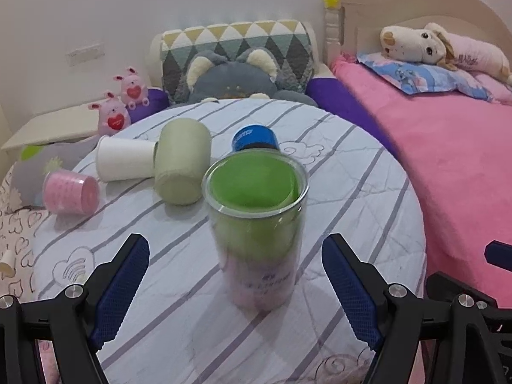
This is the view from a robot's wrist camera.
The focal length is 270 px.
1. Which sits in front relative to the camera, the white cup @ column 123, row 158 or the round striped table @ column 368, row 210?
The round striped table.
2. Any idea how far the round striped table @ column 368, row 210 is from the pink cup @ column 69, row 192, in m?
0.377 m.
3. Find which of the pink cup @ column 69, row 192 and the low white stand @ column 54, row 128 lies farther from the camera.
The low white stand.
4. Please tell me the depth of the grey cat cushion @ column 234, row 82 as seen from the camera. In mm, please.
952 mm.
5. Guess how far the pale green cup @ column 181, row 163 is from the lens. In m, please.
0.308 m.
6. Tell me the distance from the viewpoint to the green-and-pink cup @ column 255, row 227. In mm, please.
149 mm.
